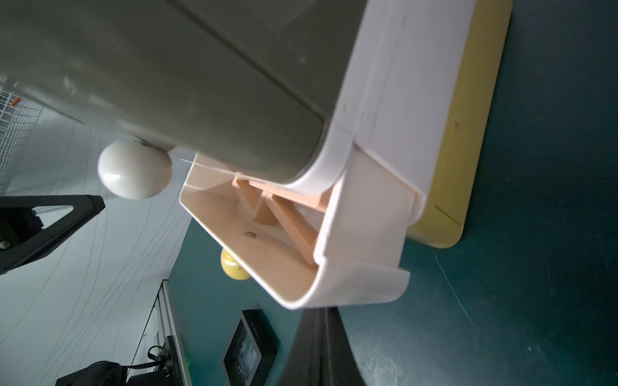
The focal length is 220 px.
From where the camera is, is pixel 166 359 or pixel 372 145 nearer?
pixel 372 145

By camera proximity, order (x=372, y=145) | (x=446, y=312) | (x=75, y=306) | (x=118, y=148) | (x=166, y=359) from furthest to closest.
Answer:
1. (x=75, y=306)
2. (x=166, y=359)
3. (x=446, y=312)
4. (x=118, y=148)
5. (x=372, y=145)

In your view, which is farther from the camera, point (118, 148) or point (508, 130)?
point (508, 130)

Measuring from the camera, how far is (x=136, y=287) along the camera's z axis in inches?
23.77

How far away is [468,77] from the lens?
12.4 centimetres

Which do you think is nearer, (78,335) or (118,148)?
(118,148)

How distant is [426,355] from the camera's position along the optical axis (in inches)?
5.86

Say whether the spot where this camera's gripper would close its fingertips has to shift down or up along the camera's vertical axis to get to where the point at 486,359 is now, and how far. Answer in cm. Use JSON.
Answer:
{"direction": "down", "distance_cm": 4.4}

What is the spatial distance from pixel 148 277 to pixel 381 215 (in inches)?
29.95

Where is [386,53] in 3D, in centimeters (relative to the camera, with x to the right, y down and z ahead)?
(2.3, -3.9, 6.7)

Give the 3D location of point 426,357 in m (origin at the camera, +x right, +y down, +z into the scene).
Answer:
(0.078, 0.108, 0.149)

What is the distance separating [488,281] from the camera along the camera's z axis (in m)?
0.14

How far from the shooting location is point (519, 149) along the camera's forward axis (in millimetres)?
147

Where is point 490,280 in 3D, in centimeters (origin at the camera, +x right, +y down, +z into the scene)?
(11.3, 5.4, 13.8)

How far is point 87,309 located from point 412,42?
84.4 centimetres

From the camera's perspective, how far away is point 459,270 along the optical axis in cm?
15.0

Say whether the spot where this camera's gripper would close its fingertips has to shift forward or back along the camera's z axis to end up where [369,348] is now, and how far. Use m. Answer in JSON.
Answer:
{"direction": "forward", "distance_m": 0.081}

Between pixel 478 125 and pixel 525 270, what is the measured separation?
0.09 meters

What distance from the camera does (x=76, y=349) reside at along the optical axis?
21.93 inches

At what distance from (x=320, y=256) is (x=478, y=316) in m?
0.14

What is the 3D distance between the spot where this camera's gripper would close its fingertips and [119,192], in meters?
0.11

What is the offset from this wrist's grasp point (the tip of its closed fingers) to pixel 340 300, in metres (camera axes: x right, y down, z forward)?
(0.005, -0.014, -0.017)

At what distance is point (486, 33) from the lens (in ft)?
0.44

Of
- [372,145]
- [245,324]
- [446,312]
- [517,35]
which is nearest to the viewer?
[372,145]

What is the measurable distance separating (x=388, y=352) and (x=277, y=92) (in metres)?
0.19

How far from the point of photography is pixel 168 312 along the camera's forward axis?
52.8 centimetres
